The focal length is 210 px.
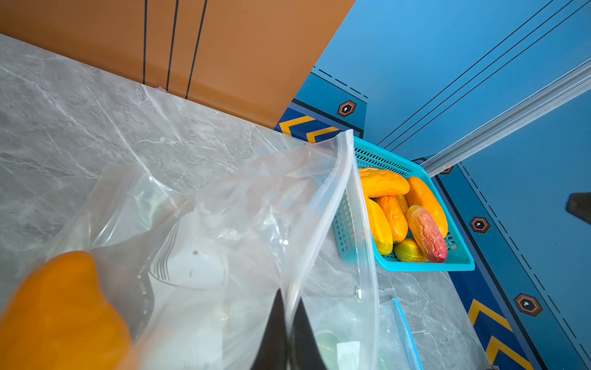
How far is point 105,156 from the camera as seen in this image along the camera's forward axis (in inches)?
10.95

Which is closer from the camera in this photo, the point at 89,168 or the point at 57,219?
the point at 57,219

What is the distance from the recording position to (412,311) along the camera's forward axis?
0.444m

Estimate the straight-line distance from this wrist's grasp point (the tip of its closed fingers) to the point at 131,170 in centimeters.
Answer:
29.7

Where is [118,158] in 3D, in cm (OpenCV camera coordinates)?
(-23.5, -3.0, 28.7)

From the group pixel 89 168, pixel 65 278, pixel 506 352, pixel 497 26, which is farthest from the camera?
pixel 506 352

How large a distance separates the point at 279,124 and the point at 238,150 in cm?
15.5

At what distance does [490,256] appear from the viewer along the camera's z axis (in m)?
0.590

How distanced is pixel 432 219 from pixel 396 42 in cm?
35.0

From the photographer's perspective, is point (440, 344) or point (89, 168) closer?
point (89, 168)

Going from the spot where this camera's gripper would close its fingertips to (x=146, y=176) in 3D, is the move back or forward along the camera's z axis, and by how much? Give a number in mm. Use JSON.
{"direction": "forward", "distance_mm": 197}

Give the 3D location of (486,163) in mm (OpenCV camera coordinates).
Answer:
(603, -50, 632)

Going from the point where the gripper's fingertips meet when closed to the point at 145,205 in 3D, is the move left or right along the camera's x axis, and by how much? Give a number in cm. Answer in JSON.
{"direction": "left", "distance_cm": 18.8}

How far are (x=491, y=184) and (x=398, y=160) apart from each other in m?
0.335

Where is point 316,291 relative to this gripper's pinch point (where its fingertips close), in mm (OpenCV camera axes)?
(47, 123, 253)

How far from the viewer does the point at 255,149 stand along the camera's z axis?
0.430 meters

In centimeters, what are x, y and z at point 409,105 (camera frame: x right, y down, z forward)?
(30.5, -18.0, 52.3)

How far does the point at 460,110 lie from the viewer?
0.561 metres

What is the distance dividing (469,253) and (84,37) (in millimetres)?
832

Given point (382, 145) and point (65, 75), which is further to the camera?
point (382, 145)

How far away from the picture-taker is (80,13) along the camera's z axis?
0.294 metres

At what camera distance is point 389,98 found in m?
0.495

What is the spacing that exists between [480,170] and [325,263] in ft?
2.008

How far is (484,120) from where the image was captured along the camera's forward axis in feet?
1.997

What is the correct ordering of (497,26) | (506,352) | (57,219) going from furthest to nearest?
1. (506,352)
2. (497,26)
3. (57,219)

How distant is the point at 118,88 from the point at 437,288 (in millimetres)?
797

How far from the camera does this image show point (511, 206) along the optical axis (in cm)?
57.2
